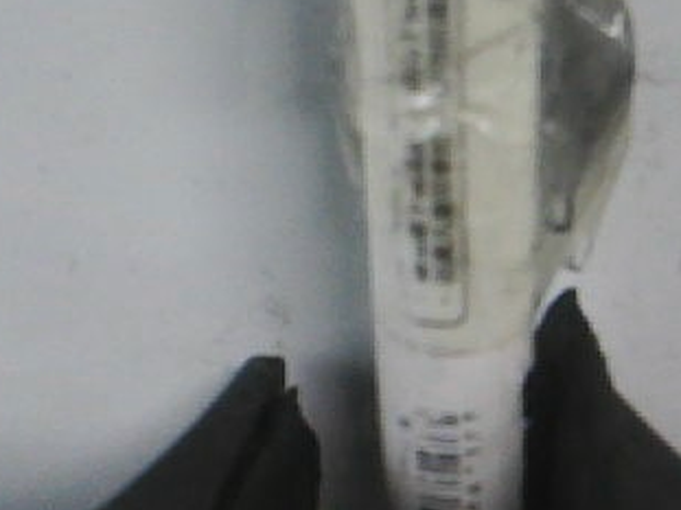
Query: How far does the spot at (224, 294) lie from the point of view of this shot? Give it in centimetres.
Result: 12.5 centimetres
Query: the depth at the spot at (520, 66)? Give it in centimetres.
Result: 8.4 centimetres
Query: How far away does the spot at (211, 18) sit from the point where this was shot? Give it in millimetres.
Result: 114 millimetres
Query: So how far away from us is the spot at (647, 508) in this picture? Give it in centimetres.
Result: 8.3 centimetres
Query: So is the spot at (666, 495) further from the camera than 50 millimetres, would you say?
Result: yep
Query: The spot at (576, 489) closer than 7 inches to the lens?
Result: yep
